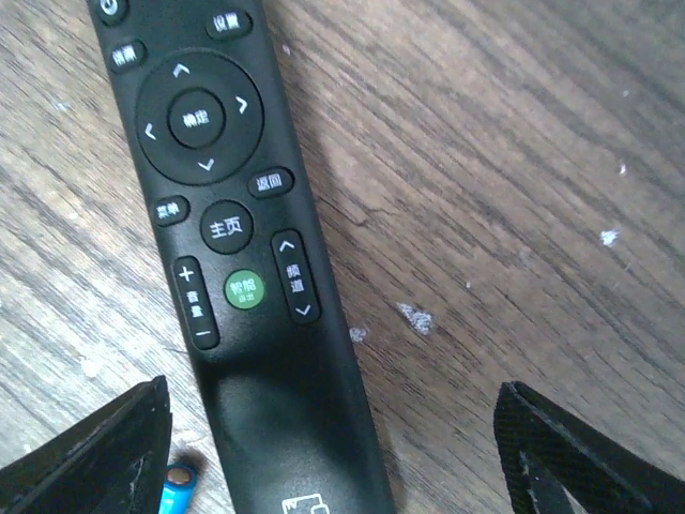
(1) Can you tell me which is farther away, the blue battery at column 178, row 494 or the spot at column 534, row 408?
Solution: The blue battery at column 178, row 494
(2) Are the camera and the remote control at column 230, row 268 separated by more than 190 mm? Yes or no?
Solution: No
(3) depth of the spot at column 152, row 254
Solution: 11.1 cm
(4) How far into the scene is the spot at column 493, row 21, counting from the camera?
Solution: 10.3 cm
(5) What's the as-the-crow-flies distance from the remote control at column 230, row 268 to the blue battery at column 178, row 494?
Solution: 6.4 cm
